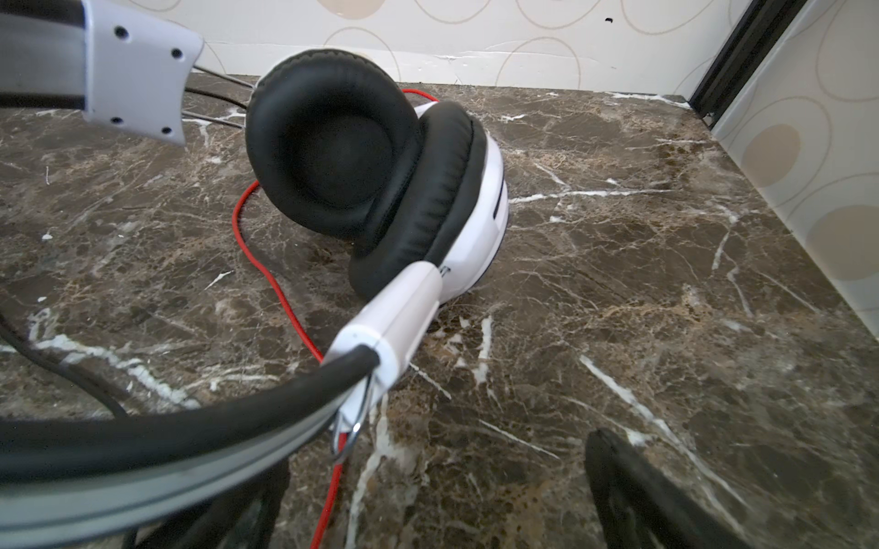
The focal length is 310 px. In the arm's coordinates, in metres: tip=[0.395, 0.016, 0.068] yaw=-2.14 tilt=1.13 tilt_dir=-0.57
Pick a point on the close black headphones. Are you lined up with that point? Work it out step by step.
Close black headphones: pixel (398, 157)
Spot straight below the gripper: (434, 473)
Gap right in the image: about -0.016 m
Gap up in the image: about 0.104 m
Image right, in the arm's axes = (cos(yaw), sin(yaw)) = (cos(-2.14), sin(-2.14)) = (-0.539, -0.842)
Image up, in the arm's axes = (-sin(yaw), cos(yaw)) = (0.842, -0.539)
Move = gap right * image right + gap up * image up = -0.016 * (-0.539, -0.842) + 0.104 * (0.842, -0.539) = (0.096, -0.043) m
Goal = tip + move = (0.395, 0.016) + (0.096, -0.043) = (0.491, -0.027) m
Distance to move = sqrt(0.096^2 + (-0.043)^2) = 0.105 m
Lined up (within 0.02 m)? 0.105 >= 0.02, so no
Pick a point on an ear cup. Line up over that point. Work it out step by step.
Ear cup: pixel (404, 237)
Spot straight below the gripper: (434, 473)
Gap right in the image: about -0.012 m
Gap up in the image: about 0.067 m
Image right, in the arm's axes = (cos(yaw), sin(yaw)) = (cos(-2.14), sin(-2.14)) = (-0.539, -0.842)
Image up, in the arm's axes = (-sin(yaw), cos(yaw)) = (0.842, -0.539)
Move = gap right * image right + gap up * image up = -0.012 * (-0.539, -0.842) + 0.067 * (0.842, -0.539) = (0.063, -0.026) m
Goal = tip + move = (0.395, 0.016) + (0.063, -0.026) = (0.458, -0.010) m
Distance to move = sqrt(0.063^2 + (-0.026)^2) = 0.068 m
Lined up before the move (within 0.02 m)? 0.068 >= 0.02, so no
